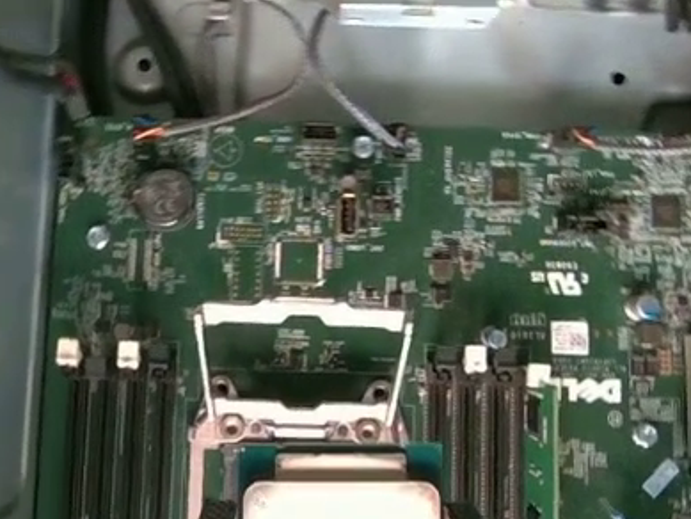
Operator: How far is the surface at column 4, row 448 from where the picture was taken? Answer in a sentence.
Robot: I'd say 21.9 cm.
Operator: So how far away from us is the surface at column 540, row 511 in this picture? Tell me briefly.
Robot: Close to 22.9 cm.
Operator: Let me know the depth of the surface at column 64, row 77. Answer in a sentence.
Robot: The surface at column 64, row 77 sits about 22.1 cm away.
Operator: Guess how far the surface at column 654, row 251 is from the lens. Tell me briefly.
Robot: Roughly 25.9 cm.
Operator: Depth of the surface at column 59, row 237 from the viewer? Tell me briefly.
Robot: Looks like 24.7 cm.
Operator: Does the camera see the surface at column 523, row 86 from a shorter distance than the surface at column 345, row 445?
Robot: Nope.
Operator: Distance of the surface at column 4, row 448 relative to the surface at column 345, row 445? Tell me briefly.
Robot: Looks like 12.6 cm.
